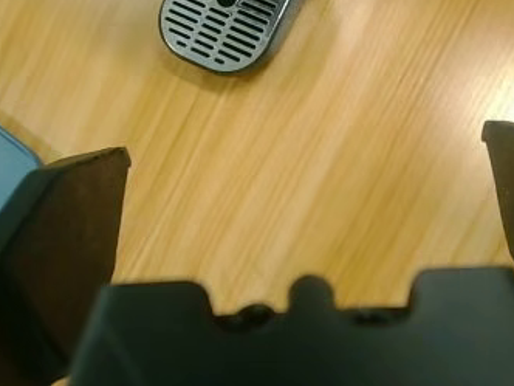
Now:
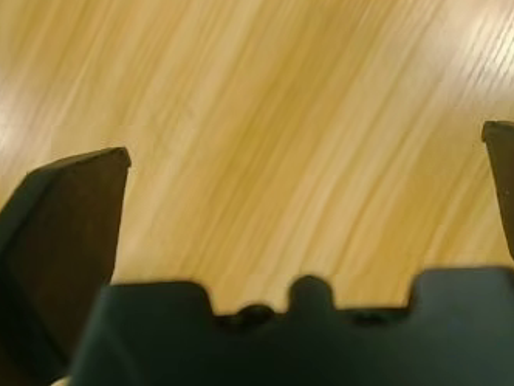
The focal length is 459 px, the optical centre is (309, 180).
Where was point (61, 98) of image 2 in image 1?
[135, 254]
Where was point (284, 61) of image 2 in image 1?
[351, 228]
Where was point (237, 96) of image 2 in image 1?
[306, 259]
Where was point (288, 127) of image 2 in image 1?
[356, 291]
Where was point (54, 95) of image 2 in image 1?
[130, 251]
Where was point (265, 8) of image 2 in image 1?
[332, 178]
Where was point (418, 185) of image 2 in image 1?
hidden
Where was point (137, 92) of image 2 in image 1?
[209, 251]
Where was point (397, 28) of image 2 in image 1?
[457, 202]
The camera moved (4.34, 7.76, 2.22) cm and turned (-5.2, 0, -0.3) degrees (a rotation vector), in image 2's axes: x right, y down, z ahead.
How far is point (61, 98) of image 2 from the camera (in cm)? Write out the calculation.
Same point in image 1: (135, 254)
Lens distortion: small
Without the rotation = (135, 254) rotated by (5.2, 0, 0.3) degrees = (137, 211)
Shift in y = 211 - 98 = 113 px
Pixels from centre = 211 - 180 = 31 px
Depth = (focal length × move down - pixels from centre × move ahead) / shift = (459 × 7.76 - 31 × 2.22) / 113 = (3561.84 - 68.82) / 113 = 3493.02 / 113 = 30.9 cm
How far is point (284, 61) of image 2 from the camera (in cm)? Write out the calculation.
Same point in image 1: (351, 228)
Lens distortion: small
Without the rotation = (351, 228) rotated by (5.2, 0, 0.3) degrees = (351, 186)
Shift in y = 186 - 61 = 125 px
Pixels from centre = 186 - 180 = 6 px
Depth = (focal length × move down - pixels from centre × move ahead) / shift = (459 × 7.76 - 6 × 2.22) / 125 = (3561.84 - 13.32) / 125 = 3548.52 / 125 = 28.4 cm
